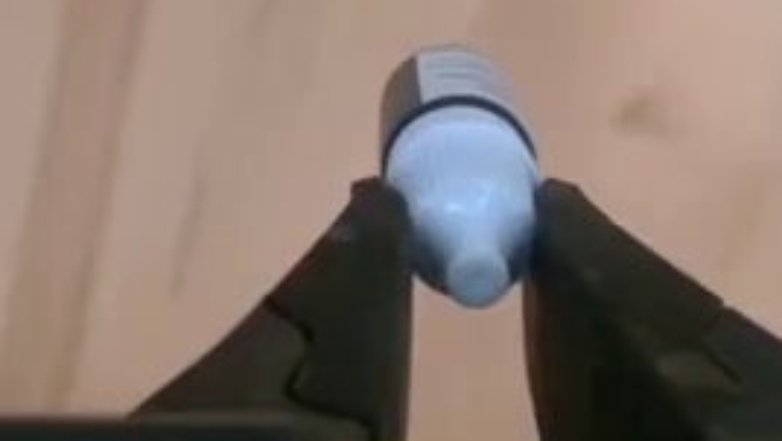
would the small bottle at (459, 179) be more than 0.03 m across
No.

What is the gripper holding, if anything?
A small bottle

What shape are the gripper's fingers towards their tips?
Tapered, narrowing to blunt ends

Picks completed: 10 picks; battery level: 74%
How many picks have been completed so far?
So far, 10 picks have been completed.

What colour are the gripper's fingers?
The gripper's fingers are black.

